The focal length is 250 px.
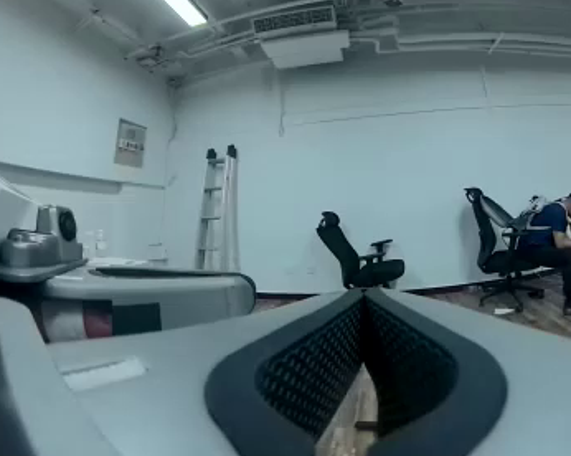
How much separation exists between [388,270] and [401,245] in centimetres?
48.8

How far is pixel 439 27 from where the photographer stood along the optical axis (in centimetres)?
192.9

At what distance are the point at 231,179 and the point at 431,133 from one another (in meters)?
2.53

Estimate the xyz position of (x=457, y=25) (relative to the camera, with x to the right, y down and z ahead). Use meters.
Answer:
(1.926, -2.394, 1.837)

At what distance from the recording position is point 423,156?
239.4 centimetres

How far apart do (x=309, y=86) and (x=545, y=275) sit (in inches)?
149.62

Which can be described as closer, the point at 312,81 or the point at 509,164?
the point at 509,164

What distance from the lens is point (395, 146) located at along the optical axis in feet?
8.24

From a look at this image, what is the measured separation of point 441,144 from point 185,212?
345.3 cm

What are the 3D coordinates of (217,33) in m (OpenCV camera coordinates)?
(-0.996, -2.247, 2.560)

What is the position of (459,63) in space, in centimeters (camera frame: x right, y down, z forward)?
(203.2, -197.5, 207.8)

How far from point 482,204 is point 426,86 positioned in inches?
61.75

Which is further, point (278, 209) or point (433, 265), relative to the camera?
point (278, 209)

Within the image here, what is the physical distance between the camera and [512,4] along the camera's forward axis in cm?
129.0

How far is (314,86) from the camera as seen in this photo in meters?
2.83

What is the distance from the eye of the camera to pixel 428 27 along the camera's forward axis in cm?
198.1

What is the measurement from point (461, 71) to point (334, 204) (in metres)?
2.30

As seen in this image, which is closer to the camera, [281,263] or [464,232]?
[464,232]

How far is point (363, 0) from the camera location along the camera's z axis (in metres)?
1.94

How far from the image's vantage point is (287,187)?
119.98 inches

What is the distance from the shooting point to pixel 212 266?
10.769 ft
